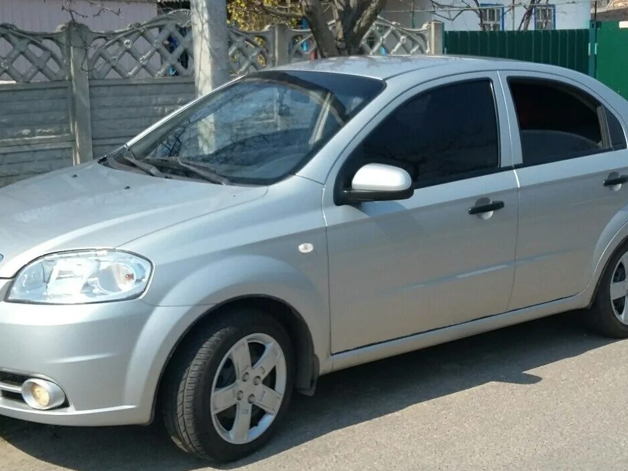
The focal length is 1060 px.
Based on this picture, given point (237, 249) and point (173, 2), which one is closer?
point (237, 249)

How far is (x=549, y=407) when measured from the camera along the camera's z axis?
210 inches

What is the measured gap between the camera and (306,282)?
479 cm

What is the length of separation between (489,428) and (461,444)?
0.85ft

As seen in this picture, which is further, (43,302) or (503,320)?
(503,320)

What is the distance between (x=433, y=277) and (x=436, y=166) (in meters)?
0.57

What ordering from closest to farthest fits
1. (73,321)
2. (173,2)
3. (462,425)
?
(73,321), (462,425), (173,2)

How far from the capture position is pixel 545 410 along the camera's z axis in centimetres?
530

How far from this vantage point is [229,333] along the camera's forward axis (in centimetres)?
452

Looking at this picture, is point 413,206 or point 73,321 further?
point 413,206

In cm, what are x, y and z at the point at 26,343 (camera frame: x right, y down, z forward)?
(-113, 43, 425)

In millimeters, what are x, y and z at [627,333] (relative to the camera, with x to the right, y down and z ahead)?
(1958, 612, 6499)

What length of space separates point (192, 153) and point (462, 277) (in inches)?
60.3

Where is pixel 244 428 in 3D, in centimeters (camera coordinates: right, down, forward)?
(-30, 84, 466)

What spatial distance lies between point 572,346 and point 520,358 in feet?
1.41

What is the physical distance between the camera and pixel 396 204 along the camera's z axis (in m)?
5.14

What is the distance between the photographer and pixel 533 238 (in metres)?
5.75

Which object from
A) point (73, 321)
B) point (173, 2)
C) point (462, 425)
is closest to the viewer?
point (73, 321)

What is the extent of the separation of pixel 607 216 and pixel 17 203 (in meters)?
3.29

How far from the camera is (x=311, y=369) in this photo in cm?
494

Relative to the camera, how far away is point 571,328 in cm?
678

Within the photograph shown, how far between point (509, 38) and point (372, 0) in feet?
14.8

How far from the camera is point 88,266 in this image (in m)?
4.34
